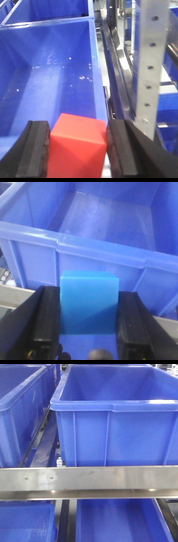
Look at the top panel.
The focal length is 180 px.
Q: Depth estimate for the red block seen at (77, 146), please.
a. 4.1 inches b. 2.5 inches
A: a. 4.1 inches
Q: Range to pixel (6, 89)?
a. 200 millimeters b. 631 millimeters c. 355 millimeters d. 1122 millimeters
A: b. 631 millimeters
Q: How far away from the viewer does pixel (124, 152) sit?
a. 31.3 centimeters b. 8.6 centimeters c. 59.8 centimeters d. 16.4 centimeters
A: b. 8.6 centimeters
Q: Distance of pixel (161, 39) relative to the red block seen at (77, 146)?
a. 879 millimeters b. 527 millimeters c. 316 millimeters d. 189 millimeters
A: c. 316 millimeters
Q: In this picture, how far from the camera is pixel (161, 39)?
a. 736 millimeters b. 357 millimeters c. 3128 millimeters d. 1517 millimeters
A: b. 357 millimeters
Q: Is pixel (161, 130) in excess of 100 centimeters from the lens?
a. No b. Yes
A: a. No
